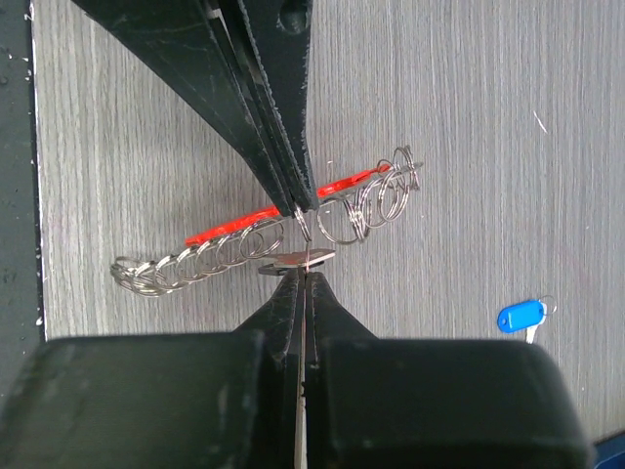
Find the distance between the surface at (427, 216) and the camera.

29.5 cm

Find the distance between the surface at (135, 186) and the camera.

22.5 cm

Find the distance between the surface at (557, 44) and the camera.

33.3 cm

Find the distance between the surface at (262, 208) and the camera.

24.7 cm

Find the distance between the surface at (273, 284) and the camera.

25.6 cm

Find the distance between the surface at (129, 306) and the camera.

22.7 cm

